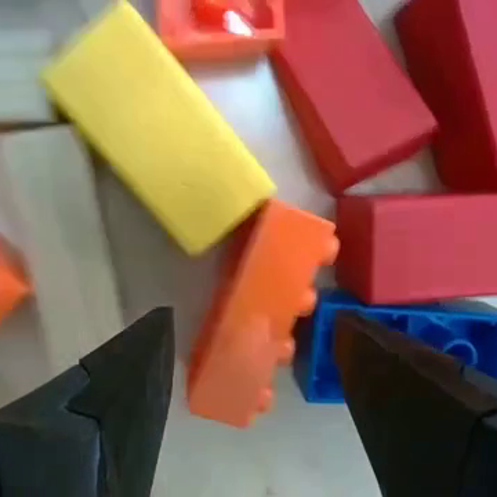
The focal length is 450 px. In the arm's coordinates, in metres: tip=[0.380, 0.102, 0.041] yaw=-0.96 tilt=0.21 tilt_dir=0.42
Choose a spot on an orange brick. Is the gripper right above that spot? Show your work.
Orange brick: at (256, 332)
Where the gripper would land: (255, 313)
Offset right in the picture ~ 0.000 m
Offset up in the picture ~ -0.006 m
Picture right, in the arm's axes = (cos(yaw), sin(yaw)) = (cos(-0.96), sin(-0.96)) = (0.574, -0.819)
Picture up, in the arm's axes = (-sin(yaw), cos(yaw)) = (0.819, 0.574)
Move = offset right * picture right + offset up * picture up = 0.000 * (0.574, -0.819) + (-0.006) * (0.819, 0.574) = (-0.005, -0.003) m
Goal = tip + move = (0.380, 0.102) + (-0.005, -0.003) = (0.375, 0.099) m
Distance to move = sqrt((-0.005)**2 + (-0.003)**2) = 0.006 m
Lined up (within 0.02 m)? 0.006 < 0.02, so yes
